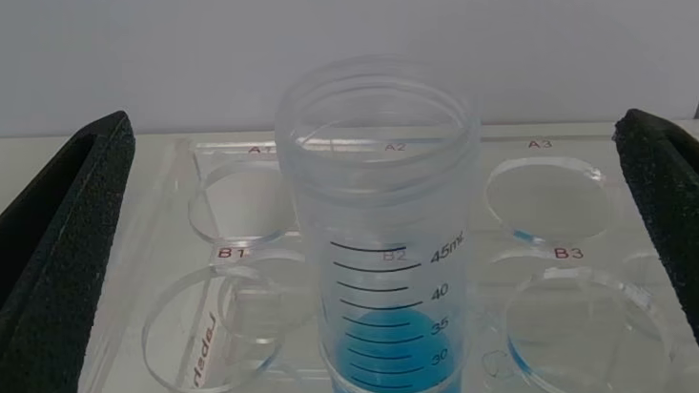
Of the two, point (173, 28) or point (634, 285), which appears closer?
point (634, 285)

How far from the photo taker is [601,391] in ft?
0.61

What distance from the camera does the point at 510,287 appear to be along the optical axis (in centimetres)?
21.4

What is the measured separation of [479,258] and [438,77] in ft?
0.28

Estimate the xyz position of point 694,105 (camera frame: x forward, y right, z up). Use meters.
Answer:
(0.267, 0.149, 0.040)

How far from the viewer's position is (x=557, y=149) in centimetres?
25.7

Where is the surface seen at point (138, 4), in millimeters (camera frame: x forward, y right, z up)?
(254, -90, 82)

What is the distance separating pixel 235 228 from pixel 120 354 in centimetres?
6.8

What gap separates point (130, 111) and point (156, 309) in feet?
0.36

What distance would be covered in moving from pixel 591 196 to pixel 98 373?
0.19 m

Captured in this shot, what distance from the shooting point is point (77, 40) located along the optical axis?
27.0cm

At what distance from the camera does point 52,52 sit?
0.28 m

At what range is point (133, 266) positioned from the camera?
0.26 meters

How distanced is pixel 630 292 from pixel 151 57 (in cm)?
21.6

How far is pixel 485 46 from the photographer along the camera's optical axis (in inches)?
10.02

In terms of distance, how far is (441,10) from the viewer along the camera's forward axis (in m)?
0.24

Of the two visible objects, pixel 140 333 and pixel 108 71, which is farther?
pixel 108 71

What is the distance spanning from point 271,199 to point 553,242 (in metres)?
0.12

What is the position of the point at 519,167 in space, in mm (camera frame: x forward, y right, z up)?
(253, 69, 12)

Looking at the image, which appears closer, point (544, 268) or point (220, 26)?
point (544, 268)

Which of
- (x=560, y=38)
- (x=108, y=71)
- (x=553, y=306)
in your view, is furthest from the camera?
(x=108, y=71)

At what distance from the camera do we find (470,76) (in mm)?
266

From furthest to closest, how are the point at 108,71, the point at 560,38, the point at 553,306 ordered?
the point at 108,71, the point at 560,38, the point at 553,306
